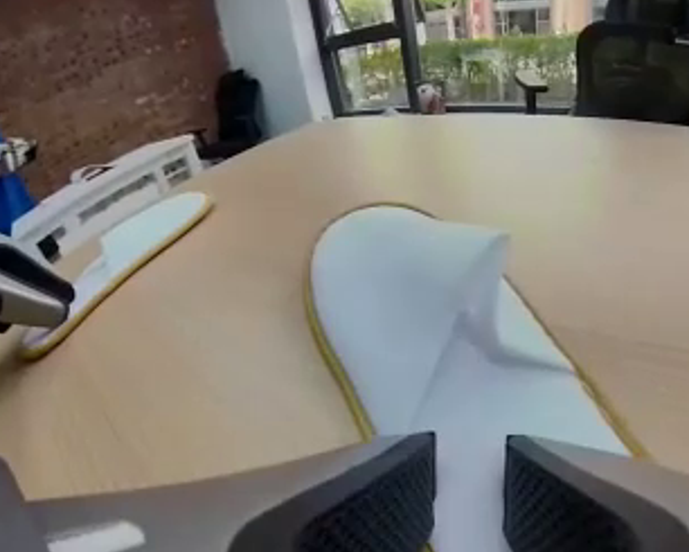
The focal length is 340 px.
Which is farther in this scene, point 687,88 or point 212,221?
point 687,88

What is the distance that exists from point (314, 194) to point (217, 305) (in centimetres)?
16.5

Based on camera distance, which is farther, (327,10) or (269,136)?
(269,136)

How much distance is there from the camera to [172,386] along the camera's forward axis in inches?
6.94

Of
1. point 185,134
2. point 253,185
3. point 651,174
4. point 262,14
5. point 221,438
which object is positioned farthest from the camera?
point 185,134

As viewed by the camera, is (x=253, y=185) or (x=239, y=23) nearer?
(x=253, y=185)

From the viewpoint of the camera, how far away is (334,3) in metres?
2.47

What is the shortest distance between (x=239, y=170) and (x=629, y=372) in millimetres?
579

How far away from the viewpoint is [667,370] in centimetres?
8.3

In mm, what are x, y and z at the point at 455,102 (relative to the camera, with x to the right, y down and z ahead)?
(782, -1360, 2341)

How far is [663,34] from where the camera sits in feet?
1.39

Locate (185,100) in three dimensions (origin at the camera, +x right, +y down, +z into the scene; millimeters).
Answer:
(-1609, -1616, 3143)

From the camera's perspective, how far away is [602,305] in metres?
0.12

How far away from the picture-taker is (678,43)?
410 millimetres

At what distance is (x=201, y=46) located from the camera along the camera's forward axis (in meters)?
3.05

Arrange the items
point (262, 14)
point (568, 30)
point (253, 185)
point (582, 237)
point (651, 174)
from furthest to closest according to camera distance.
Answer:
point (262, 14) → point (568, 30) → point (253, 185) → point (651, 174) → point (582, 237)

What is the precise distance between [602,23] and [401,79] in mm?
2236

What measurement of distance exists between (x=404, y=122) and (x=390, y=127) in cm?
3.1

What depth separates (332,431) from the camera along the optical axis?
0.13 meters

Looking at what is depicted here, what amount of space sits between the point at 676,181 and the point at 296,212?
0.34 m

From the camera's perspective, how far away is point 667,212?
15.7 centimetres

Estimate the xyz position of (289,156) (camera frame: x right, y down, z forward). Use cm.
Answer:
(-9.3, -18.5, 54.2)

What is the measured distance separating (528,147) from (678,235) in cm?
22.5
